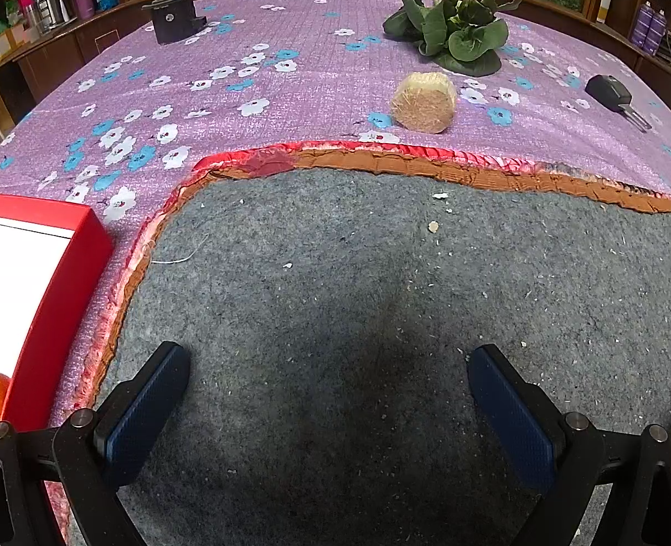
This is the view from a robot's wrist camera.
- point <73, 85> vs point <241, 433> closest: point <241, 433>
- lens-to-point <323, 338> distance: 0.116 meters
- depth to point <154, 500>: 0.082 meters
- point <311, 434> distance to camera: 0.099 meters
